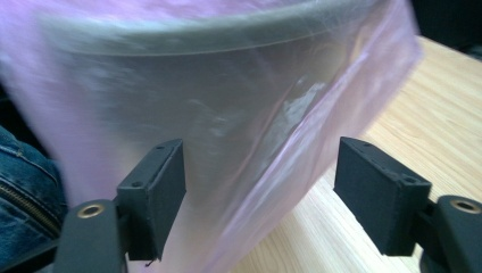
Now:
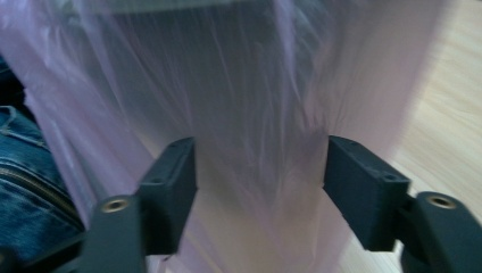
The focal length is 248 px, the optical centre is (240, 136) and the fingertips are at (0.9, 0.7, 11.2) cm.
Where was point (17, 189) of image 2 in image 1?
out of view
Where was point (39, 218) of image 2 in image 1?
[13, 229]
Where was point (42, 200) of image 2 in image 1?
[18, 210]
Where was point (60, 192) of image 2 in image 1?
[37, 203]
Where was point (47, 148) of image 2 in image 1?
[26, 158]
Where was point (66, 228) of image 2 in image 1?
[40, 239]
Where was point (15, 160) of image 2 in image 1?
out of view
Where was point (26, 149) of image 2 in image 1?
[5, 160]
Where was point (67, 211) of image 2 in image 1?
[43, 222]
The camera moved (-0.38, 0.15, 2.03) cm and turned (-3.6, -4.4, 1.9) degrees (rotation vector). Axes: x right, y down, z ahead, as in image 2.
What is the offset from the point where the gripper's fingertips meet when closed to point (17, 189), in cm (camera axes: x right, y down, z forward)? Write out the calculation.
Same point in image 1: out of view, so can't triangulate
Depth by eye ≈ 18.6 cm
Right of the camera ≈ -16.9 cm
Down from the camera ≈ 4.0 cm
From the fingertips = (right, down, depth) - fingertips = (-16.9, 4.0, 18.6) - (0.9, 0.7, 11.2) = (-17.8, 3.3, 7.4) cm
Between the fingers? no
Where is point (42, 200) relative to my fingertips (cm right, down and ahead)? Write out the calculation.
Same point in image 1: (18, 210)
Lens distortion: small, but the shift is too small to rely on once the turn is undone
Depth by eye ≈ 19.8 cm
Right of the camera ≈ -16.0 cm
Down from the camera ≈ 5.2 cm
From the fingertips = (right, down, depth) - fingertips = (-16.0, 5.2, 19.8) - (0.9, 0.7, 11.2) = (-16.9, 4.5, 8.6) cm
Between the fingers? no
